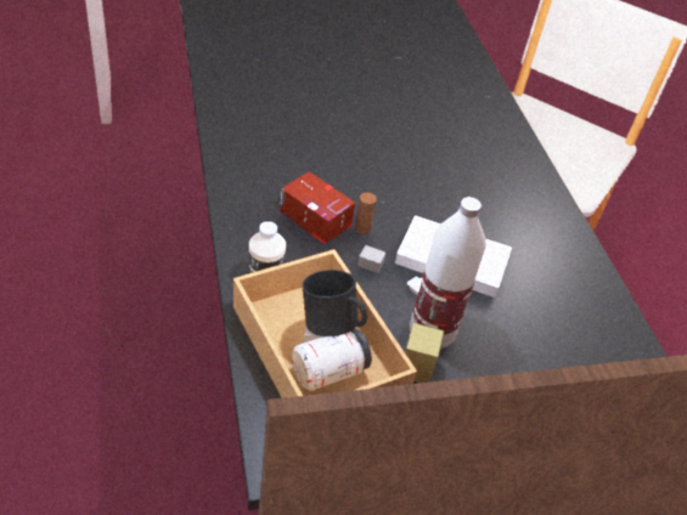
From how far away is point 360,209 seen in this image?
1590 mm

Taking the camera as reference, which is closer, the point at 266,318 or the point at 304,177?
the point at 266,318

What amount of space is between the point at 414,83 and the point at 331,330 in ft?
3.061

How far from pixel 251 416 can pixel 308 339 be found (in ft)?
0.580

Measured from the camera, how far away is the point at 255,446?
1.263m

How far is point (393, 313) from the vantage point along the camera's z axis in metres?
1.491

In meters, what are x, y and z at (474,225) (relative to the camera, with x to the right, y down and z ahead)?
(0.207, -0.051, 1.266)

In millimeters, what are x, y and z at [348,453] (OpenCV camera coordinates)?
(5, 209, 850)

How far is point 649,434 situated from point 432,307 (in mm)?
481

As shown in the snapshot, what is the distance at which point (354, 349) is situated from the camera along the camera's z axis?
1.325m

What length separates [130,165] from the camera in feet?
9.275

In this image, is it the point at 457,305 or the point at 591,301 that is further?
the point at 591,301

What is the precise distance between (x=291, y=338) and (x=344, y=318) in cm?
13.9

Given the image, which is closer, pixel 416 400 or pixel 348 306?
pixel 416 400

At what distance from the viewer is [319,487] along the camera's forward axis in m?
0.892

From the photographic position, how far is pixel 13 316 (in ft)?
7.570

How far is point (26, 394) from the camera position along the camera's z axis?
2.131 metres
